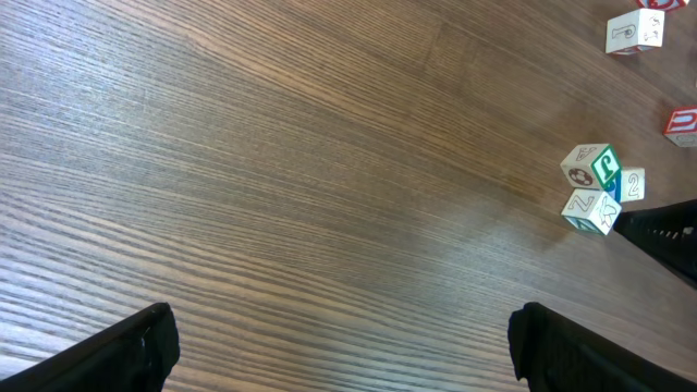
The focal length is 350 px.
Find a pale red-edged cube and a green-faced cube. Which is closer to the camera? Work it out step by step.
Pale red-edged cube: pixel (681, 126), depth ≈ 35.6 cm
Green-faced cube: pixel (591, 210), depth ≈ 30.9 cm
Depths: 30.9 < 35.6
Closer to the camera: green-faced cube
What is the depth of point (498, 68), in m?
0.298
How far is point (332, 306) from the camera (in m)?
0.274
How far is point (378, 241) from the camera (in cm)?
28.0
